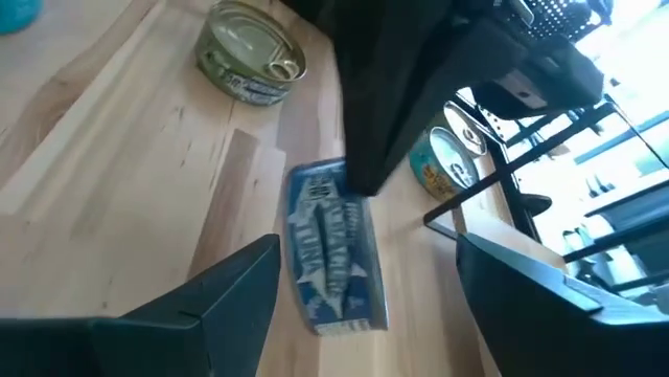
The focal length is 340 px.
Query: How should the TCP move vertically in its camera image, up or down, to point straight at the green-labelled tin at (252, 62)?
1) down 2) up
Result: 2
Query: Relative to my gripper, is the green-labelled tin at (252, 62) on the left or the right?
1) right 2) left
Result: 2
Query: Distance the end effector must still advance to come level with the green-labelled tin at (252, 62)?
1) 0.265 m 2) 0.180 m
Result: 2
